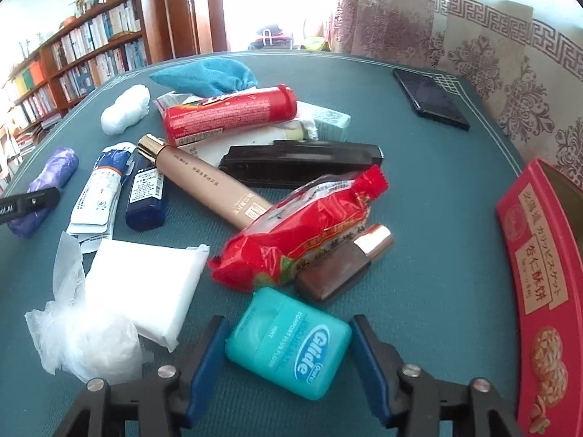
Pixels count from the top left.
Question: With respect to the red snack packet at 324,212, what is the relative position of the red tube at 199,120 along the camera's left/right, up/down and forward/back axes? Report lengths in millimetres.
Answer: Left: 74 mm; up: 63 mm; forward: 11 mm.

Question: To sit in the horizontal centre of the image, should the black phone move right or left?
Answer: Left.

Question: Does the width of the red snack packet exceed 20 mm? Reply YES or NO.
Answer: YES.

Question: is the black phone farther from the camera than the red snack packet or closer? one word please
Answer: Farther.

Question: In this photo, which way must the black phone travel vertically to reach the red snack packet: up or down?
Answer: Down.

